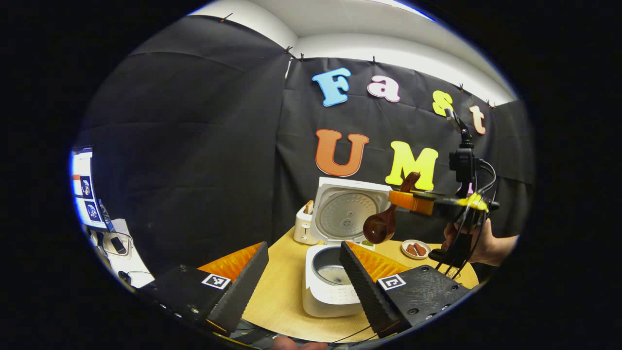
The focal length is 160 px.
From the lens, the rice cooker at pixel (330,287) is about 9.8 in away.
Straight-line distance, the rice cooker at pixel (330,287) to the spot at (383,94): 43.2 in.
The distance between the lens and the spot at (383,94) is 30.4 in.
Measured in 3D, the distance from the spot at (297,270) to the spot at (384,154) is 31.6 in.
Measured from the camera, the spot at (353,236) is 18.1 in away.
